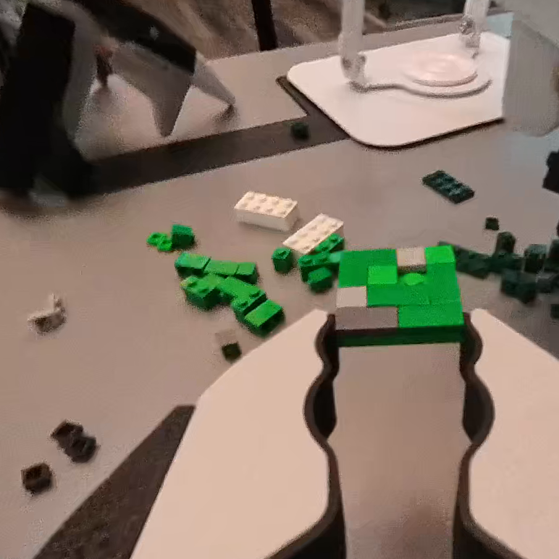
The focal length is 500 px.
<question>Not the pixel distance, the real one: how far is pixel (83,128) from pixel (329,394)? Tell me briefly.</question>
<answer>374 millimeters</answer>
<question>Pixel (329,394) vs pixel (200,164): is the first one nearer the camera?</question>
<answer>yes</answer>
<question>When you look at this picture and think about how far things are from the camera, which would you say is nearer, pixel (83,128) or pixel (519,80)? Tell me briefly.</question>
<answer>Should be pixel (519,80).</answer>
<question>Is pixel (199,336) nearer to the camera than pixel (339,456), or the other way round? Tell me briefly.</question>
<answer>That would be pixel (339,456).</answer>
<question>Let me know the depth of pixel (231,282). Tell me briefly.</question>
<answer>Around 257 millimeters.</answer>
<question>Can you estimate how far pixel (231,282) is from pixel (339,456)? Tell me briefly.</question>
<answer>Roughly 107 millimeters.</answer>
